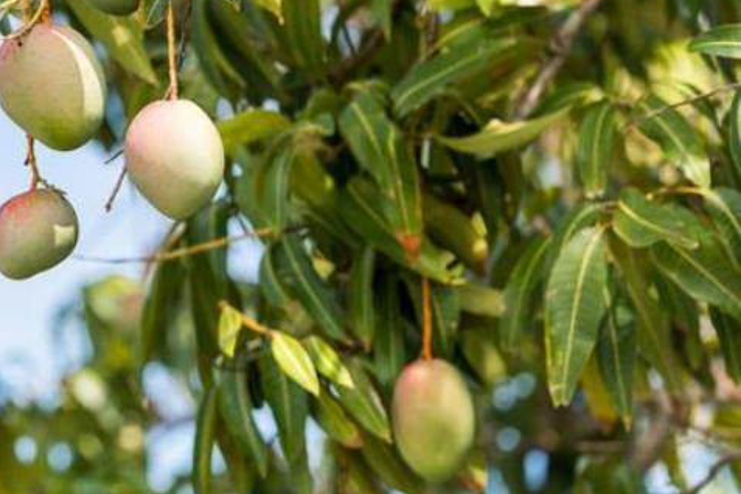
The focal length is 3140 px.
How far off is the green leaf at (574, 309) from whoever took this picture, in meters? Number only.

3.077

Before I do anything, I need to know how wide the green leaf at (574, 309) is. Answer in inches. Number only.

2.3

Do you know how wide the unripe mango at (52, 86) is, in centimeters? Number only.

8.1

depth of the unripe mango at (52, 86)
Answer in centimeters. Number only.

236.7

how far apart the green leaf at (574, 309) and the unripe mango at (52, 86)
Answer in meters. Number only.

0.884

